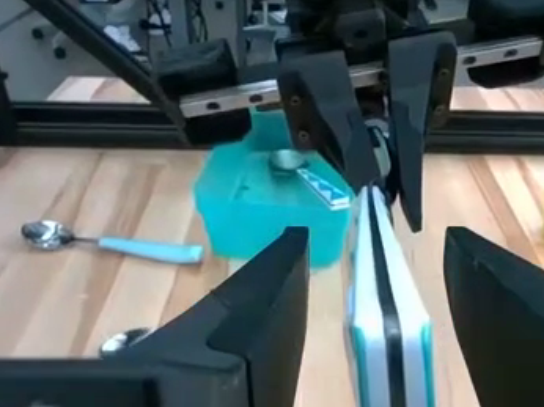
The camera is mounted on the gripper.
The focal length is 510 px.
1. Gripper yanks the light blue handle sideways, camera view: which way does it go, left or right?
right
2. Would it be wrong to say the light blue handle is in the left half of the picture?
no
